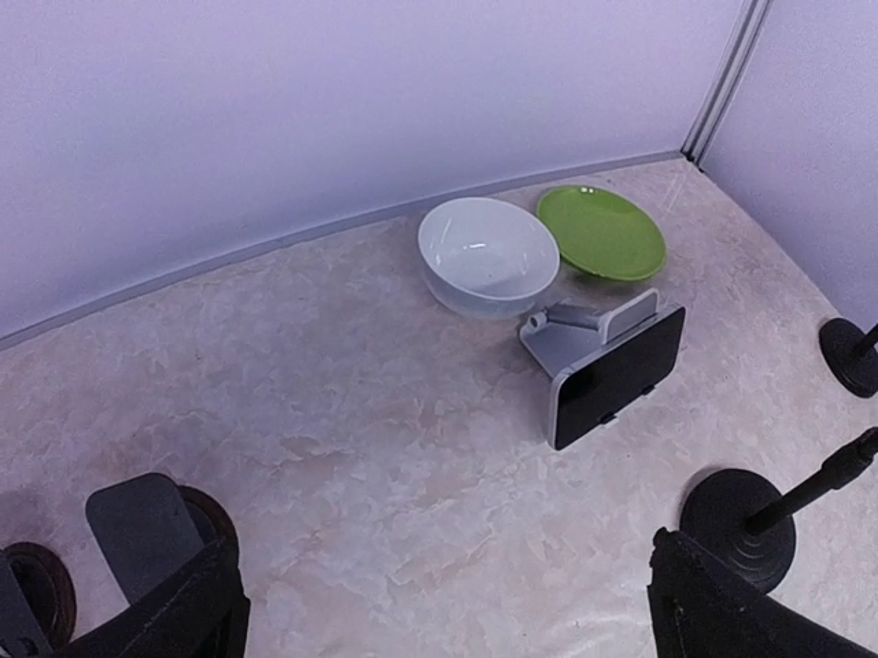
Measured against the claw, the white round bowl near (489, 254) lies right.
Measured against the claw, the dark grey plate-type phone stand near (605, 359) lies right.
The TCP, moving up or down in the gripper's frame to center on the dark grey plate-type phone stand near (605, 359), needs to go 3 inches down.
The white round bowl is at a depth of 17 inches.
